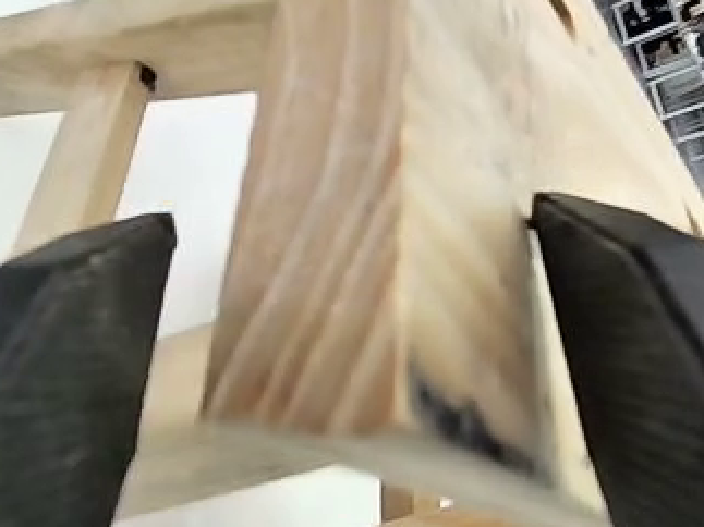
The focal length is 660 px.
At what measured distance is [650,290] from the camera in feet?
0.218

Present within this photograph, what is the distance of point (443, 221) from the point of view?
80mm

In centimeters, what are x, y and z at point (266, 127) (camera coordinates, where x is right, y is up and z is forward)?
(-1.2, 1.9, 9.0)

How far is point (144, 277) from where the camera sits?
79 mm

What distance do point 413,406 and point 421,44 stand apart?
0.046 m

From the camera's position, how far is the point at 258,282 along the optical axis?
80mm

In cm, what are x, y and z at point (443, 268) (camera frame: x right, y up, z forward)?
(1.1, 0.0, 7.7)

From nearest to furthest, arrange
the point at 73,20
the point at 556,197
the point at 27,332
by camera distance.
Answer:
1. the point at 27,332
2. the point at 556,197
3. the point at 73,20

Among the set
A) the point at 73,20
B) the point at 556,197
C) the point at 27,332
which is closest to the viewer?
the point at 27,332

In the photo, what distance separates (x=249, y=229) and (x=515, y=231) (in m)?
0.038

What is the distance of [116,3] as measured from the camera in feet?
0.589

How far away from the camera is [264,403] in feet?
0.244

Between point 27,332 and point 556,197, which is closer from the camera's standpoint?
point 27,332

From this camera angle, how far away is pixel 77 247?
7.4 centimetres

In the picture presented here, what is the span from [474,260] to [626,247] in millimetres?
18

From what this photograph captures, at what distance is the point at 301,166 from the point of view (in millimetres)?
83

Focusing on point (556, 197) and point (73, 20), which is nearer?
point (556, 197)

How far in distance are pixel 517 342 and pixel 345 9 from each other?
0.165 ft

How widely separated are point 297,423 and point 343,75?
0.044 m

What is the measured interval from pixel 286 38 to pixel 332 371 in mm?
51

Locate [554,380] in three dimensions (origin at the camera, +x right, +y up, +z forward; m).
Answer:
(0.027, -0.016, 0.094)

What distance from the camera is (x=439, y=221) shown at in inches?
3.09

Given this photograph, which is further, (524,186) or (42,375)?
(524,186)
